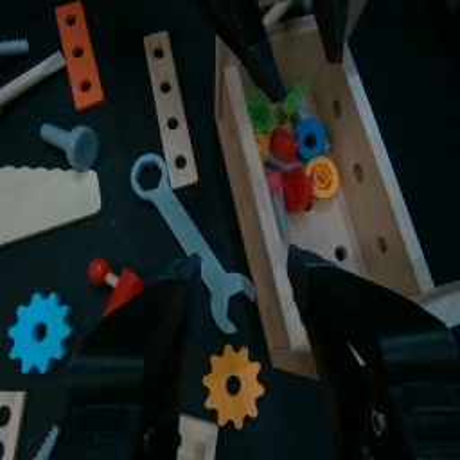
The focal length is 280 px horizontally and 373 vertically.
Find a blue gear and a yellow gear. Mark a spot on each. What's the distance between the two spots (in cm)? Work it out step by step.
Blue gear: at (45, 315), depth ~ 22.9 cm
Yellow gear: at (232, 406), depth ~ 22.7 cm
Offset across the image ~ 16.3 cm
Depth offset = 22.9 - 22.7 = 0.2 cm
Total distance = sqrt(offset across the image**2 + depth offset**2) = sqrt(16.3**2 + 0.2**2) = 16.3 cm
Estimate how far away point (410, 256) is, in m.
0.20
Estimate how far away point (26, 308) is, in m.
0.23
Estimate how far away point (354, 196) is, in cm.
25.2
